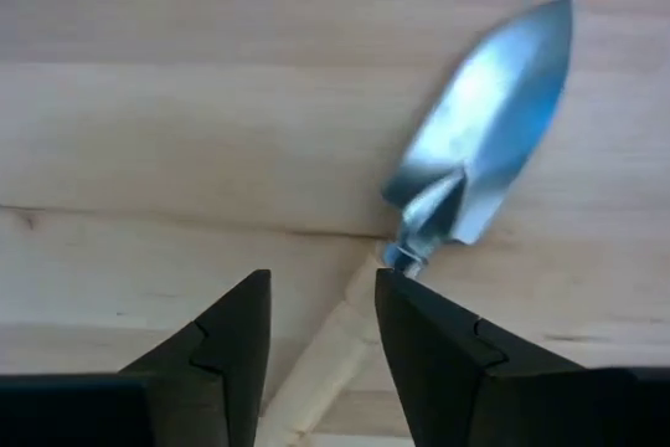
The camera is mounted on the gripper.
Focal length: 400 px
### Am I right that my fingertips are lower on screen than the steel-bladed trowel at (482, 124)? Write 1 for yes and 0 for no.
1.

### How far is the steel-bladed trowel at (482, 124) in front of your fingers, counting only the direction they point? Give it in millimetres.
Still 15 mm.

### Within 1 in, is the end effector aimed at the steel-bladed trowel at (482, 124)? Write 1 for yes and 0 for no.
0

